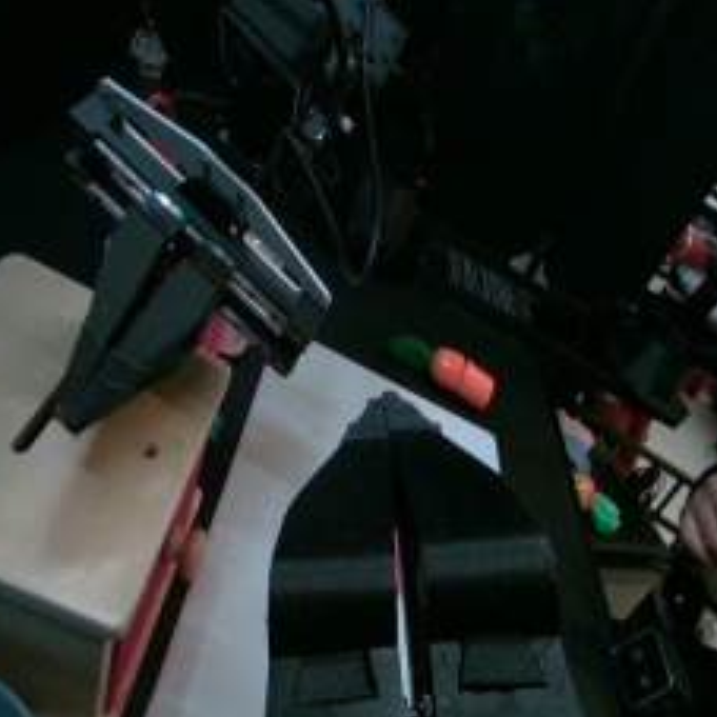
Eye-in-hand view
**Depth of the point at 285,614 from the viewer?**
7 centimetres

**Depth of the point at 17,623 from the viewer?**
21 centimetres

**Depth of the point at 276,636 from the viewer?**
7 centimetres

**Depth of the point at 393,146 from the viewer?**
60 centimetres

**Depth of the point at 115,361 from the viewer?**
21 centimetres

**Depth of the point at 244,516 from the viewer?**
37 centimetres

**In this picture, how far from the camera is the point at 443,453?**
11 centimetres

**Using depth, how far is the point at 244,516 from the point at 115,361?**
19 centimetres

